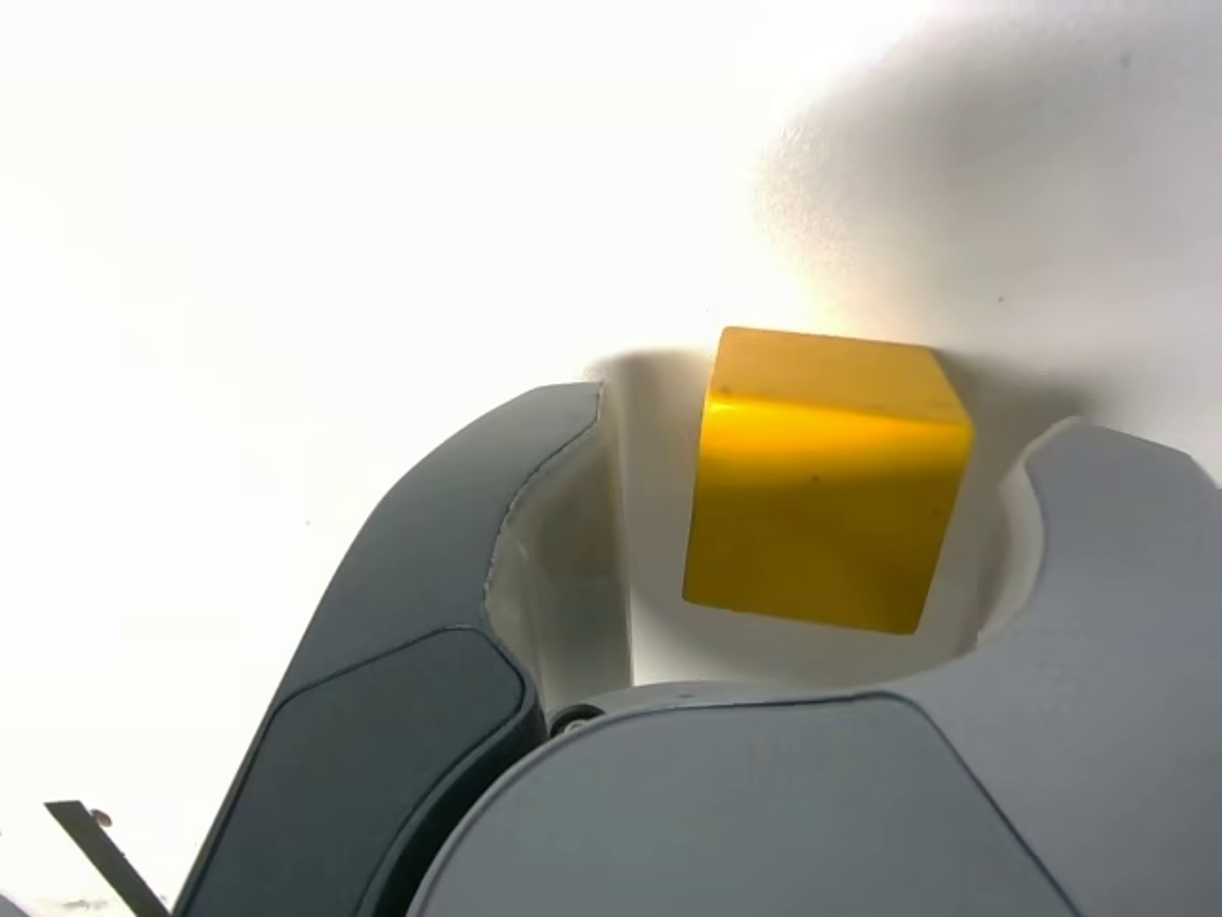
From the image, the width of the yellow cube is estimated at 3.8 centimeters.
